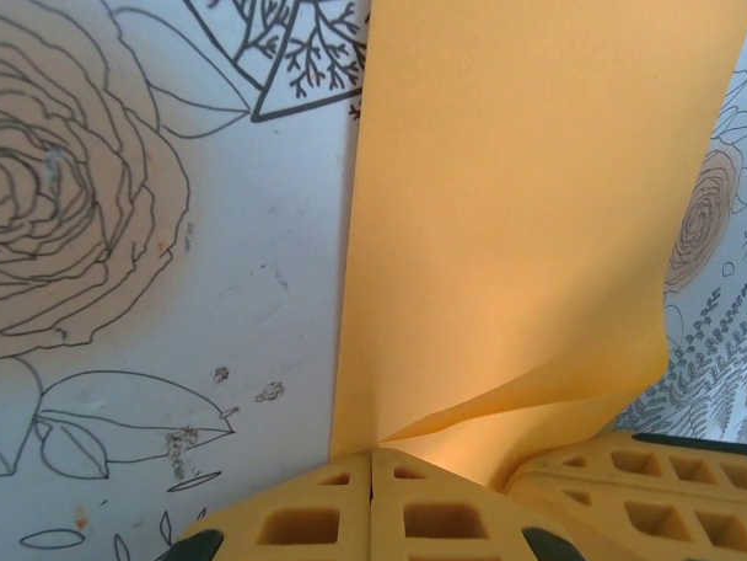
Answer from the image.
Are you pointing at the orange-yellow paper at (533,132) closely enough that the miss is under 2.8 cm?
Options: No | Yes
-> No
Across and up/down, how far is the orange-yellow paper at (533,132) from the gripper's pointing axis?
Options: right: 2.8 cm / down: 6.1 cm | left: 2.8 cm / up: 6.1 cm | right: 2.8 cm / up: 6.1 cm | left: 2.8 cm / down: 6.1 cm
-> right: 2.8 cm / up: 6.1 cm
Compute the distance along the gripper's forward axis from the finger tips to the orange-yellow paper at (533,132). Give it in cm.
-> 1.8 cm
